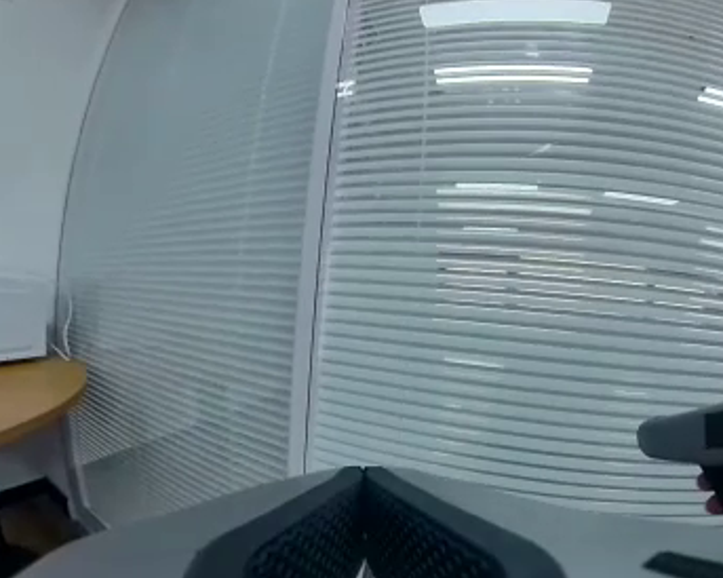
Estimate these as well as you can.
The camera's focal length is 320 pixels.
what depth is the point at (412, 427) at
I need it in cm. 44.3 cm
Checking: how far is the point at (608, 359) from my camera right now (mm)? 357 mm
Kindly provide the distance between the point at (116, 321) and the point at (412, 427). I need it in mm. 805 mm
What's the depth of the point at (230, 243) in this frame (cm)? 60.0 cm
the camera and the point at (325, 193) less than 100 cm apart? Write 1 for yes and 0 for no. 1
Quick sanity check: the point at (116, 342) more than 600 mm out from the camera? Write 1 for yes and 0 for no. 1
